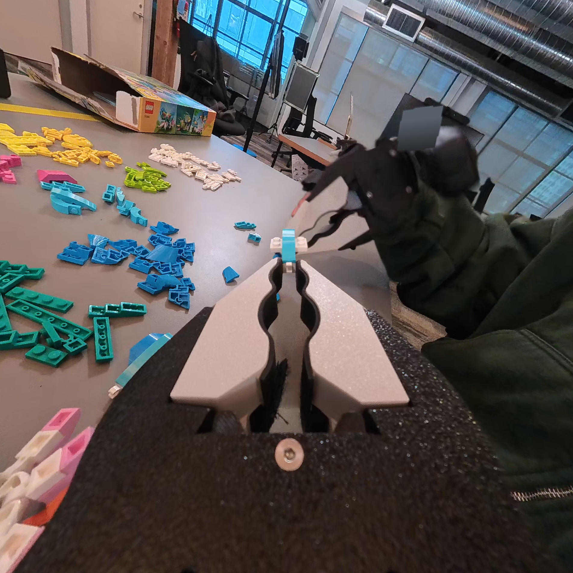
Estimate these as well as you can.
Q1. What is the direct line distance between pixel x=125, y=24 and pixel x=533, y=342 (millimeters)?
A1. 5566 mm.

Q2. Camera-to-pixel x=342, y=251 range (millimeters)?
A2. 436 mm.

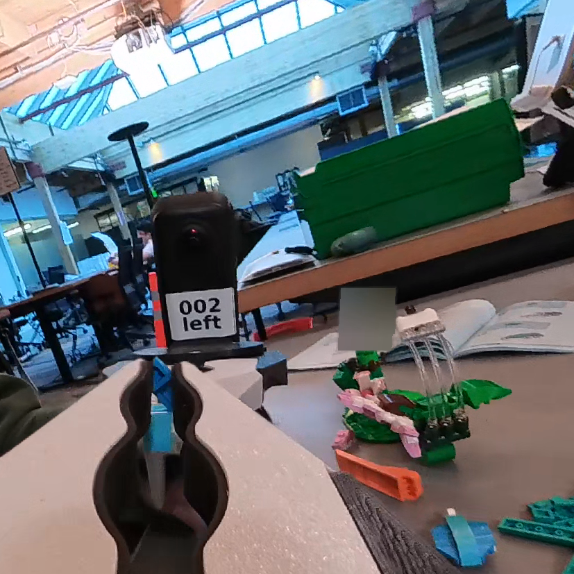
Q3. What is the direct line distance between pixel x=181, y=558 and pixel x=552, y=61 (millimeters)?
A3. 1027 mm.

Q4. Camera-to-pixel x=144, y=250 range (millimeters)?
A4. 5041 mm.

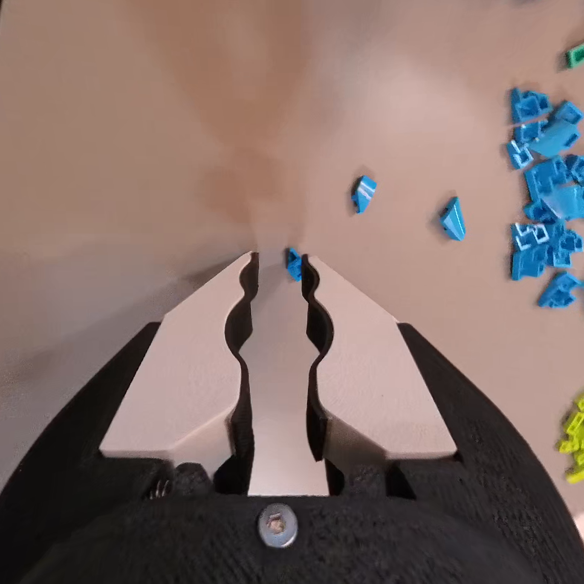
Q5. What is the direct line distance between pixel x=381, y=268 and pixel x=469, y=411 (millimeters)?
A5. 109 mm.

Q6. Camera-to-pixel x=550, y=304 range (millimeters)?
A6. 208 mm.

